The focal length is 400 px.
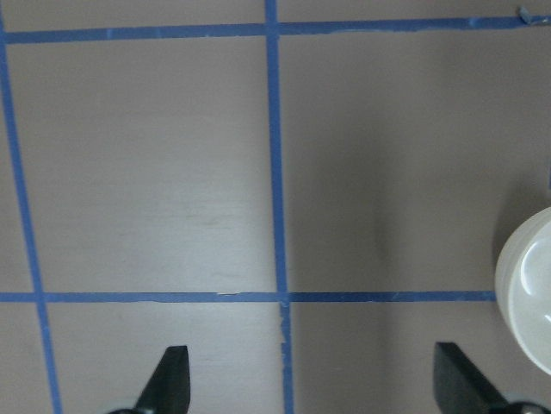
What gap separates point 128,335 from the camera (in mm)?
425

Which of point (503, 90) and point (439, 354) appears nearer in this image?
point (439, 354)

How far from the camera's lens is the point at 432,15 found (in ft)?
1.124

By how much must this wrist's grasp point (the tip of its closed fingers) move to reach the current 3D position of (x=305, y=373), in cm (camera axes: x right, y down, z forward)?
(1.6, 11.2, 25.1)

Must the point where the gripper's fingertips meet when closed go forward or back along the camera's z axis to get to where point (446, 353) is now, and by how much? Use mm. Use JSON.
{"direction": "back", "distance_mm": 26}

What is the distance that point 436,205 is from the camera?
0.369 m

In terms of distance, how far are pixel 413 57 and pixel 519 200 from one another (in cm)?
16.0

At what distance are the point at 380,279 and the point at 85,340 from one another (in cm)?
31.9

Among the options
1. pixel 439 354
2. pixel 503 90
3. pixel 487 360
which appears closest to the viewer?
pixel 439 354

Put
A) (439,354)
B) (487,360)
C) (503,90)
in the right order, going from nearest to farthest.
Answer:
(439,354) < (503,90) < (487,360)

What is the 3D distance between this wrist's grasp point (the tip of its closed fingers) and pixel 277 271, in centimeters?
23.6

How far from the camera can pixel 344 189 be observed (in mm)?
375

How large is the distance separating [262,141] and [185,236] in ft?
0.400

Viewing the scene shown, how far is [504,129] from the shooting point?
0.352 metres

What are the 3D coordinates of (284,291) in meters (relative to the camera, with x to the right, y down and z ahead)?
(0.007, 0.082, 0.398)

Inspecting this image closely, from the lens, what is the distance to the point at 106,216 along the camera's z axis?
405 mm

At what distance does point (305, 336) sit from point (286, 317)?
0.027m

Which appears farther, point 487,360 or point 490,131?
point 487,360

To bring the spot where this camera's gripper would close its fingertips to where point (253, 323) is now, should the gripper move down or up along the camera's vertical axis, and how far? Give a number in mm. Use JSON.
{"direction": "down", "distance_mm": 59}

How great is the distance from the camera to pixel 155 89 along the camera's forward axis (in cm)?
37.7

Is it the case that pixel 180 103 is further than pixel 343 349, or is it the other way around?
pixel 343 349

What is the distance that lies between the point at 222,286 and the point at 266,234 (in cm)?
7.2

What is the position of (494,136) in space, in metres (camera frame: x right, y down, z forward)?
(0.192, -0.064, 0.354)

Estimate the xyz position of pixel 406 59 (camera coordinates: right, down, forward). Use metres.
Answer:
(0.113, -0.131, 0.350)

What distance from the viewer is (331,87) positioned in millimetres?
361

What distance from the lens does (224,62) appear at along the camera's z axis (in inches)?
14.43

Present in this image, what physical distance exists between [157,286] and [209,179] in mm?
126
